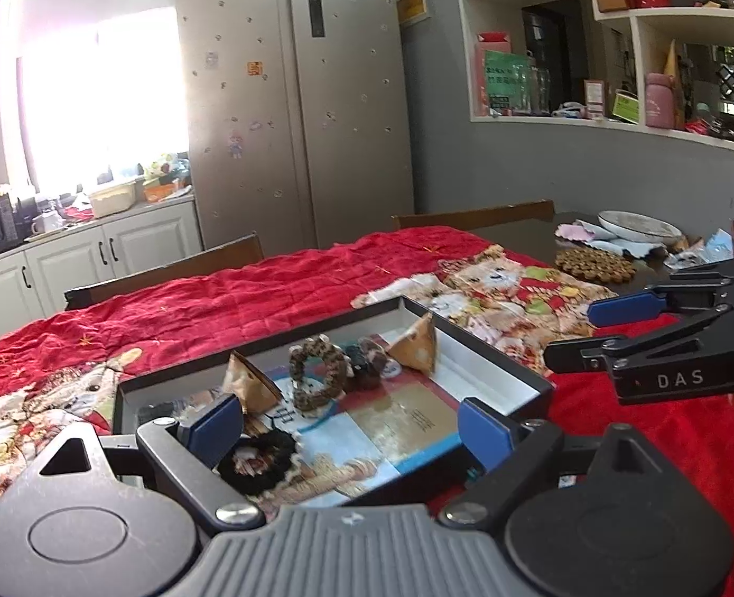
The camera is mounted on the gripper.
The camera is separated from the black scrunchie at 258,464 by 24.8 cm.
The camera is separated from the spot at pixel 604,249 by 67.4 cm.
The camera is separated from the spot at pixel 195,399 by 33.7 cm.
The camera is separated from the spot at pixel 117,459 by 8.1 cm.
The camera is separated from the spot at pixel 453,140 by 145.5 cm.
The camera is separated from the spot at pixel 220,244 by 141.6 cm.
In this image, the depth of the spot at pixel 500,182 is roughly 129.9 cm.
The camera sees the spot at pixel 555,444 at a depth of 8.2 cm.
